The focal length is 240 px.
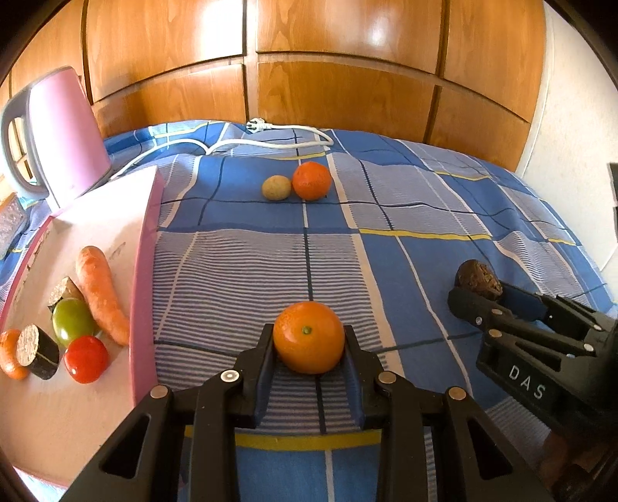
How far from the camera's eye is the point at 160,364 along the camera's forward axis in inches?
4.07

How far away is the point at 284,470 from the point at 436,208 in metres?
0.27

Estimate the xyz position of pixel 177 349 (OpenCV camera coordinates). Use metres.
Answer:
(-0.071, 0.044, 0.112)

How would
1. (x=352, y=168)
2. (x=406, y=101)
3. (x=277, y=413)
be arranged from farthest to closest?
(x=406, y=101) > (x=352, y=168) > (x=277, y=413)

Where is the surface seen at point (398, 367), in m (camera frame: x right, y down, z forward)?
(0.048, 0.052, 0.111)

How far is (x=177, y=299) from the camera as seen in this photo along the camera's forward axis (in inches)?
5.32

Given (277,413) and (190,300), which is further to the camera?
(190,300)

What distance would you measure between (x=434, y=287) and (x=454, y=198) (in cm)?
17.1

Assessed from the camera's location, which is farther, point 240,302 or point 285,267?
point 285,267

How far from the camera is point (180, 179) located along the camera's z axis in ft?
0.79

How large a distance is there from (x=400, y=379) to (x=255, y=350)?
0.191 ft

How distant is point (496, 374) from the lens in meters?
0.07

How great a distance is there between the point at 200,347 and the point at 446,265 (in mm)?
185

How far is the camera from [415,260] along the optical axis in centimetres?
17.1

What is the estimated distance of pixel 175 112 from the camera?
0.34 metres

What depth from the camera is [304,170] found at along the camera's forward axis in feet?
0.68

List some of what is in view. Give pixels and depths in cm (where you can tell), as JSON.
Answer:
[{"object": "carrot", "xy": [99, 289]}, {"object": "pink kettle", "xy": [62, 126]}, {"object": "pink-sided box", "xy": [145, 251], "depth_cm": 13.4}, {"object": "blue checked bedcover", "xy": [387, 199], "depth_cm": 23.2}, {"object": "red tomato", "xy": [86, 358]}, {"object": "small tan round fruit", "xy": [276, 188], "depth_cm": 21.2}]

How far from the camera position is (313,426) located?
0.09m
